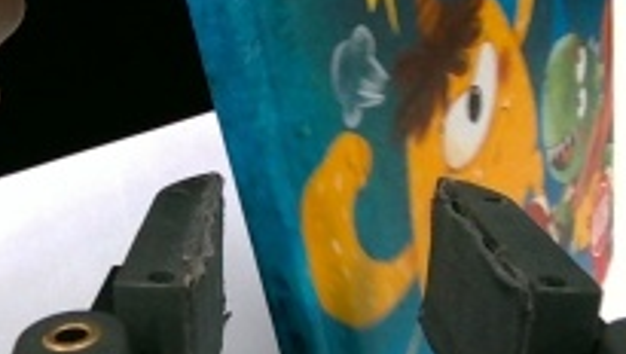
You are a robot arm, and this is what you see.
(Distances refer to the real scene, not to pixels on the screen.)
direct distance pixel (450, 306)–pixel (380, 297): 11mm
camera-nearest of pixel (380, 297) and pixel (132, 148): Pixel (380, 297)
camera distance pixel (221, 169) minus pixel (450, 306): 274mm
pixel (322, 312) distance to camera: 88mm
range to pixel (196, 123): 406mm
camera range to pixel (160, 321): 74mm
pixel (160, 321)–pixel (322, 312) distance: 23mm
